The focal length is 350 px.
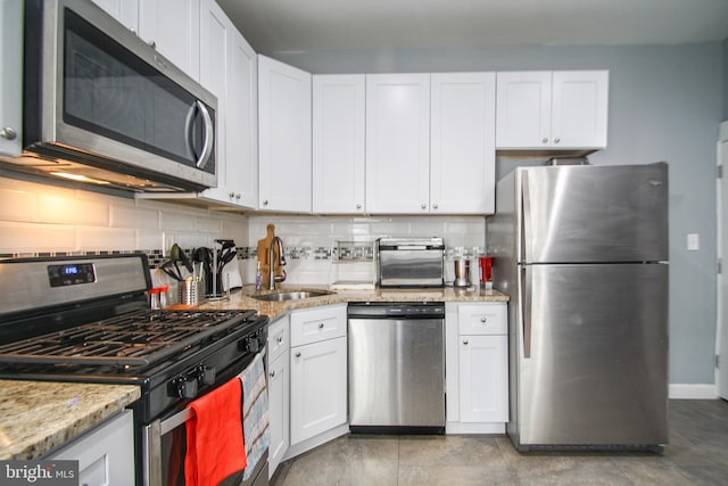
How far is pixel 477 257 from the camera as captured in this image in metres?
2.80

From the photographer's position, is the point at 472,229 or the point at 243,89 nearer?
the point at 243,89

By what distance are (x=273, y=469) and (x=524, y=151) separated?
2648 millimetres

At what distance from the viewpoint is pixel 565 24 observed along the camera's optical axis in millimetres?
2531

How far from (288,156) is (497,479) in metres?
2.29

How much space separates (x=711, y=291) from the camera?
9.18 ft

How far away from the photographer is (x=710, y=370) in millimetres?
2783

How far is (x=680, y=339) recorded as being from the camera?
9.21 feet

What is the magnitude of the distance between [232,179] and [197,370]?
3.90 ft

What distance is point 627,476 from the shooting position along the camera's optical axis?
6.18 feet

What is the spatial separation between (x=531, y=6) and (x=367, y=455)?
3023mm

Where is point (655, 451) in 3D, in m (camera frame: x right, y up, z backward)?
(1.74, -1.24, -2.09)

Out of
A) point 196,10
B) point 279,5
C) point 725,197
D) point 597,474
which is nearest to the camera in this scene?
point 196,10

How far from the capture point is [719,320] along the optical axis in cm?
278

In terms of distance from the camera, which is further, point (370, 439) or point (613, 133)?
point (613, 133)

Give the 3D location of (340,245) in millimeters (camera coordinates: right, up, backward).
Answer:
(-191, -19, -2863)

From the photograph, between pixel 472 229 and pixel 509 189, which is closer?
pixel 509 189

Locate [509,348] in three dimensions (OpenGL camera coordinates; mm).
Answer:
(925, -675, -2232)

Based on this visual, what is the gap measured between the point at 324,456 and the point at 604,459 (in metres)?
1.63

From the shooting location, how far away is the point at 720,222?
109 inches

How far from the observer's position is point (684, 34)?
2701mm

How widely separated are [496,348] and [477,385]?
26cm

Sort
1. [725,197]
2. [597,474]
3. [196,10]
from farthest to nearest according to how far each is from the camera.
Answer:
[725,197], [597,474], [196,10]
